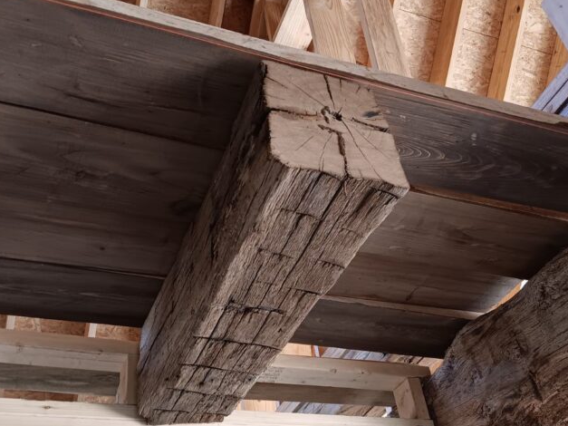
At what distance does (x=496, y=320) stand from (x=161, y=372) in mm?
872

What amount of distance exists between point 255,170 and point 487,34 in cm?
351

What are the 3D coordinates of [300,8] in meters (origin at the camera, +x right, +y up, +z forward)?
(0.08, 1.01, 3.54)

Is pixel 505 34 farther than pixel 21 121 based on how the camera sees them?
Yes

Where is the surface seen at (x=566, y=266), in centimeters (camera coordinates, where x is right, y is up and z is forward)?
(66, -12, 161)

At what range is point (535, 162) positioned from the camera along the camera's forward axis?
4.90ft

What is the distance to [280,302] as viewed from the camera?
1.20 metres

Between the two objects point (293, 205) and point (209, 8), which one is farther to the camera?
point (209, 8)

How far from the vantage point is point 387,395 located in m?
2.20

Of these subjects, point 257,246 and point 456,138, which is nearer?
point 257,246

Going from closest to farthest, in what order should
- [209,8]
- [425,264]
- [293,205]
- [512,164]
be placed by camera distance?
[293,205]
[512,164]
[425,264]
[209,8]

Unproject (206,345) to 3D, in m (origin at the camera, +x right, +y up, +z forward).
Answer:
(-0.15, -0.25, 1.35)

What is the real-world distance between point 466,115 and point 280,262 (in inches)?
19.8

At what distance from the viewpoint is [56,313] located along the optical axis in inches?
72.4

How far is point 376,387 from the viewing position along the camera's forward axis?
2152 mm

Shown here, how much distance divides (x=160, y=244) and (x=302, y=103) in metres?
0.66

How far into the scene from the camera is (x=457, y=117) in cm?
135

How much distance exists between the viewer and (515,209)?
160 centimetres

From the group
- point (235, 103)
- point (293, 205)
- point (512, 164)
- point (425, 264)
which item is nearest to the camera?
point (293, 205)

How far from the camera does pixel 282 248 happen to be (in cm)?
108

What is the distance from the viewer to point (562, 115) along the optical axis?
63.9 inches

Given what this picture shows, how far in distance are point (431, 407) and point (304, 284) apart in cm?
109

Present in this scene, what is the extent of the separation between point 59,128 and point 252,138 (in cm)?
38
